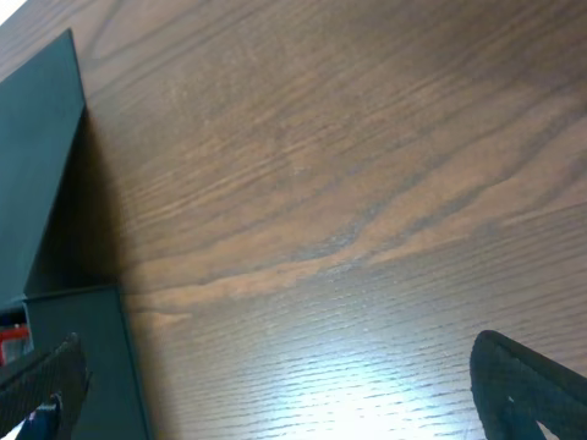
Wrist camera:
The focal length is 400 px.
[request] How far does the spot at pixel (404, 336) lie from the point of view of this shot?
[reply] 0.234 meters.
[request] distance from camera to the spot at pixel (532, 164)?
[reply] 0.209 meters.
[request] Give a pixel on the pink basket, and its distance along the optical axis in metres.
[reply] No pink basket in this image.
